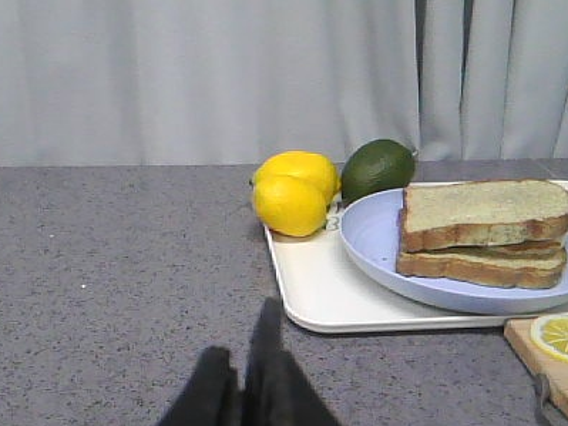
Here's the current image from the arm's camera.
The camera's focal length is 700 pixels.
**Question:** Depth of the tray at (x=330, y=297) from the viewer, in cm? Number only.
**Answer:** 58.1

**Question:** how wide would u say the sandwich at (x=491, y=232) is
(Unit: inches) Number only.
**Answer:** 5.1

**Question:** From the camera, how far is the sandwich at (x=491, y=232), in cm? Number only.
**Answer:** 57.3

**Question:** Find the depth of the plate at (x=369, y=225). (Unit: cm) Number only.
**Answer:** 66.9

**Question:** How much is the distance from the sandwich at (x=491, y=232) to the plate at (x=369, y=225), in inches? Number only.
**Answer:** 5.0

